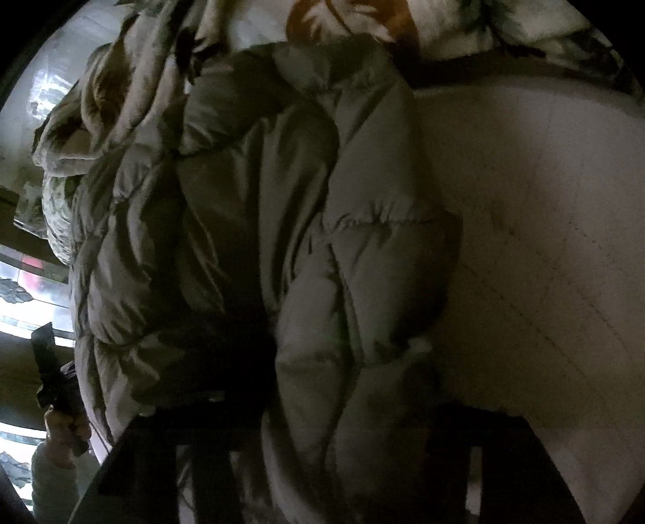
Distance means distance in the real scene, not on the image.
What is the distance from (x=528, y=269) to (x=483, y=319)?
0.128 feet

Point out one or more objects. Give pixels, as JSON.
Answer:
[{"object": "floral bedding", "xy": [363, 24]}]

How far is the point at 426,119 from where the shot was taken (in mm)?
154

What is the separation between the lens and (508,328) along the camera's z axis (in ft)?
0.326

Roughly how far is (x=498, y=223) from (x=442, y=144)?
2.86 inches

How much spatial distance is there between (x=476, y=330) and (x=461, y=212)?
0.222ft

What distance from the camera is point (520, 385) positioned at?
0.290 feet

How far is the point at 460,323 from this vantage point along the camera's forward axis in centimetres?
11.2

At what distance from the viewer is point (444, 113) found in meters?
0.147

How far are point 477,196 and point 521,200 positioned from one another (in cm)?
3.0

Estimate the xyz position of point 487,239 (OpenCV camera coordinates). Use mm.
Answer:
(89, -24, 115)

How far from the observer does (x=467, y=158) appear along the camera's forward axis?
13.1cm

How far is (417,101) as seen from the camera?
16.2 centimetres

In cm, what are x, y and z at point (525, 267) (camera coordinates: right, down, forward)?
(10.7, -0.8, 10.1)

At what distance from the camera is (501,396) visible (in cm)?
9.2

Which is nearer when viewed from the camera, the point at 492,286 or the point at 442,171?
the point at 492,286

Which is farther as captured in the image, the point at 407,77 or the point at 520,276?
the point at 407,77

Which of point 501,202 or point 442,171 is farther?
point 442,171
